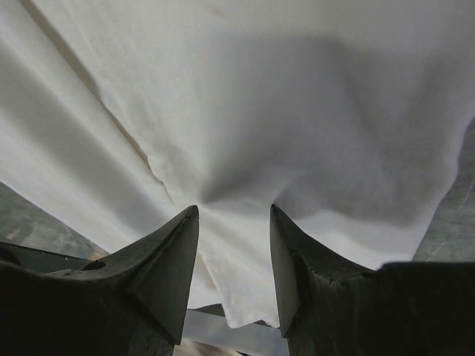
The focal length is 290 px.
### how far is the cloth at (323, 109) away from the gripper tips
about 2.9 in

